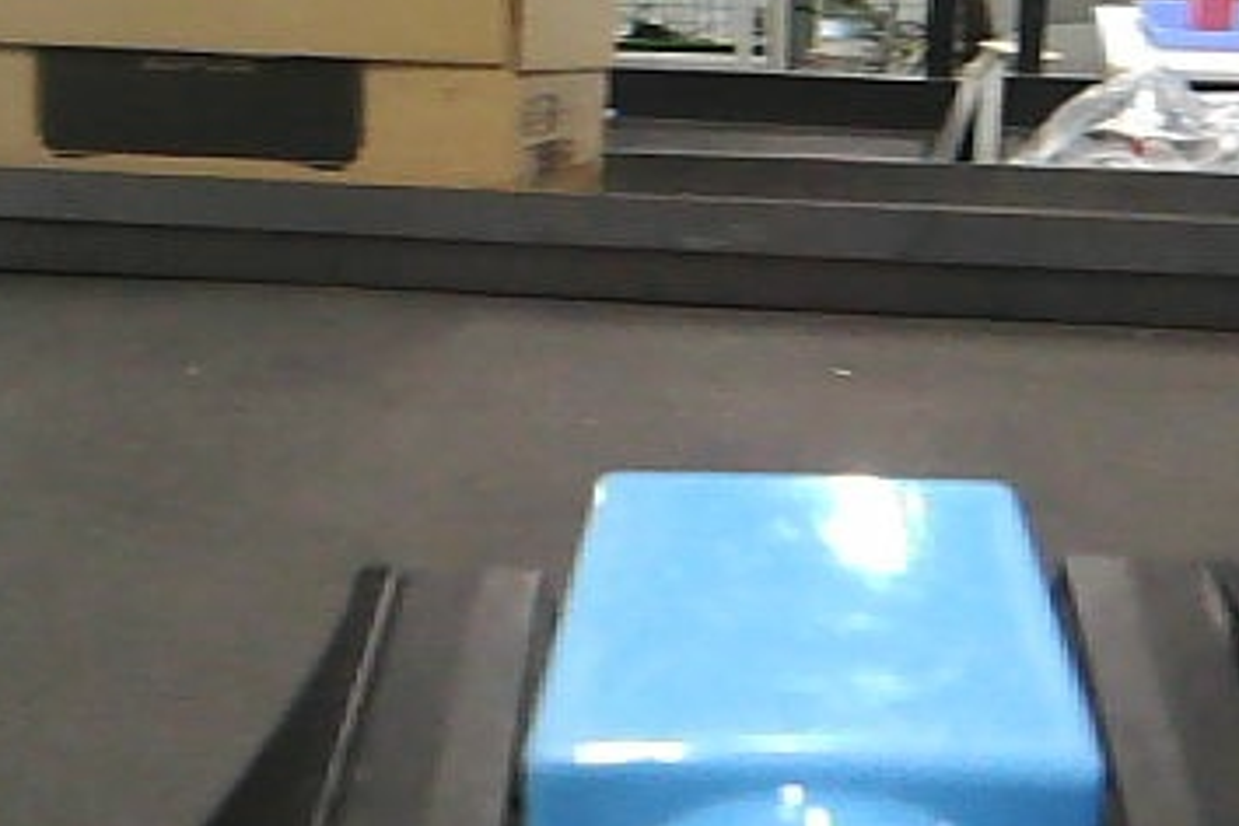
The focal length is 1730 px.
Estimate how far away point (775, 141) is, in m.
1.836
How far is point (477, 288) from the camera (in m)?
1.195
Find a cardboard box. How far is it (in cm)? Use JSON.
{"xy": [229, 22], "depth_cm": 119.7}
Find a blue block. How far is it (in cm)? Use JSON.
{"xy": [813, 775], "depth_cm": 8.4}
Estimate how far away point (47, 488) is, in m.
0.893
